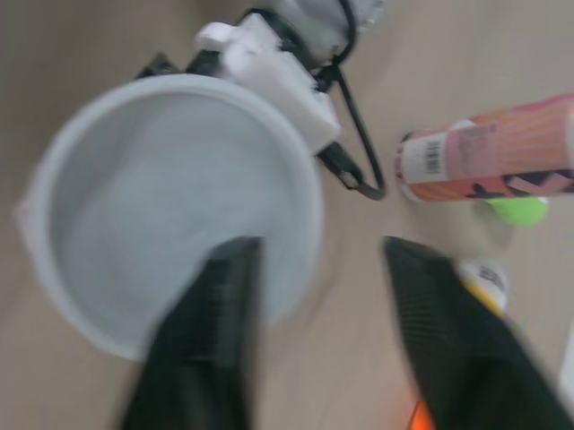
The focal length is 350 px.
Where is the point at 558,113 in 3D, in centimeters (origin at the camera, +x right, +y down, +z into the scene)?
(16.2, -6.2, 20.9)

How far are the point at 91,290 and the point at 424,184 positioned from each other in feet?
0.867

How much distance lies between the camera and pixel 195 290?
7.2 centimetres

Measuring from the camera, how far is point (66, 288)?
0.082 meters

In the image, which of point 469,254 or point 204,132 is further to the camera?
point 469,254

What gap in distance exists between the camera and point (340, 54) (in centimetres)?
18.7

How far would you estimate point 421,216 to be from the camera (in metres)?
0.327

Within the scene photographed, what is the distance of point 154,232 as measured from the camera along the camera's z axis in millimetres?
106

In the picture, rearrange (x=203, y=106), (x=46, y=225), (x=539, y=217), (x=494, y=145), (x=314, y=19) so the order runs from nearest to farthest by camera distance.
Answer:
1. (x=46, y=225)
2. (x=203, y=106)
3. (x=314, y=19)
4. (x=494, y=145)
5. (x=539, y=217)

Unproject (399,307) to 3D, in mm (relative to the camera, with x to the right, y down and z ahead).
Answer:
(29, 24, 91)

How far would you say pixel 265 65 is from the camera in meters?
0.104

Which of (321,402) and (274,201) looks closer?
(274,201)

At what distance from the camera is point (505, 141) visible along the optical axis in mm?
231

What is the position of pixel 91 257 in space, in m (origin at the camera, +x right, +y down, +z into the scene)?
(-0.052, 0.011, 0.093)

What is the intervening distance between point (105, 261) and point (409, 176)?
0.260m

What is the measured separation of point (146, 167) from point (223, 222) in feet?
0.093

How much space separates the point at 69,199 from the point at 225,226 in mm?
44

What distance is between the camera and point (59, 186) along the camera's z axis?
2.98 inches

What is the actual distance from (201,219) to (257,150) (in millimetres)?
28

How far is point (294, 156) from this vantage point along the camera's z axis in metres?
0.104

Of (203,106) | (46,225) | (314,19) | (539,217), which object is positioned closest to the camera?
(46,225)

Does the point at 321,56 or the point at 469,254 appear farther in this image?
the point at 469,254

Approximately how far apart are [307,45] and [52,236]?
14.7cm
